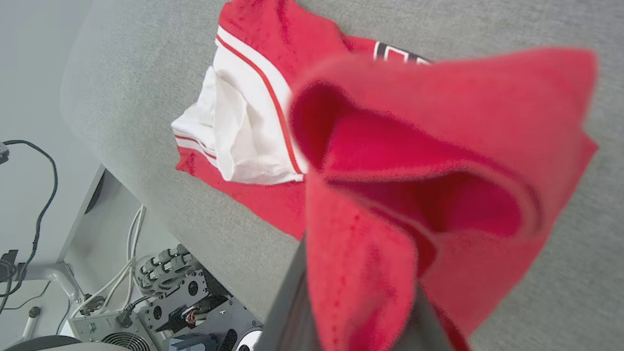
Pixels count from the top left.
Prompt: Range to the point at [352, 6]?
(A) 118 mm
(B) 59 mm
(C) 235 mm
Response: C

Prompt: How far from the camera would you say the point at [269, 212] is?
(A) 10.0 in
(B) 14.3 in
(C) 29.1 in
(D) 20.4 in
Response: A

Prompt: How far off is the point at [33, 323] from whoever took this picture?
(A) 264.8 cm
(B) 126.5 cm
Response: B

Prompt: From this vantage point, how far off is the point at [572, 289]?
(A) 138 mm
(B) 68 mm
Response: A

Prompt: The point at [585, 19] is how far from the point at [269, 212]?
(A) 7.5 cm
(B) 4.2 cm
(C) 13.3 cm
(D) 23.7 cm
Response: D

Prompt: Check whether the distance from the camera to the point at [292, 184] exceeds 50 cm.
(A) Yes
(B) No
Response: B

